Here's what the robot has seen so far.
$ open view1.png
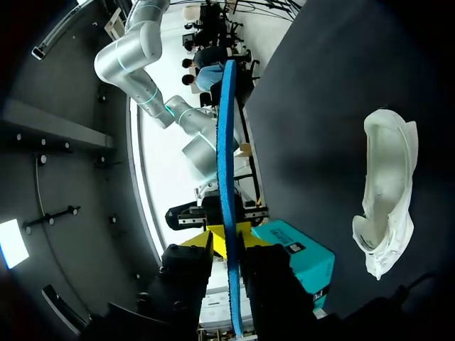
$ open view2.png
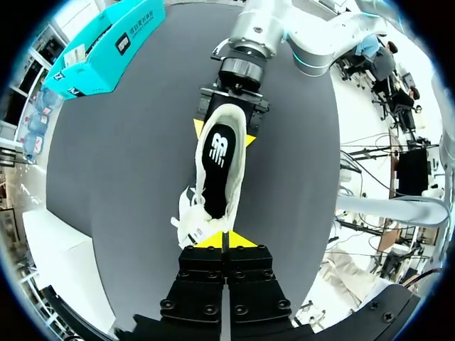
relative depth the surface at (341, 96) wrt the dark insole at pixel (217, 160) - 1055 mm
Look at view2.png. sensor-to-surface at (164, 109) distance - 299 mm
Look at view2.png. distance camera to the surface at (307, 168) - 339 mm
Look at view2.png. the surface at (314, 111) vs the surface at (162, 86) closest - The surface at (162, 86)
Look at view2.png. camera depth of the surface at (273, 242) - 320 mm
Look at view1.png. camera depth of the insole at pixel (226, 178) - 84 mm
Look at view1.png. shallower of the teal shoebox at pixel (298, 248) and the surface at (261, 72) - The teal shoebox at pixel (298, 248)
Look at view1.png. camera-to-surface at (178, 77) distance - 2951 mm
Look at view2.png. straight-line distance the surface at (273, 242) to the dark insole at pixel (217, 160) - 231 mm
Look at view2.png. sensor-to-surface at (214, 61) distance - 320 mm
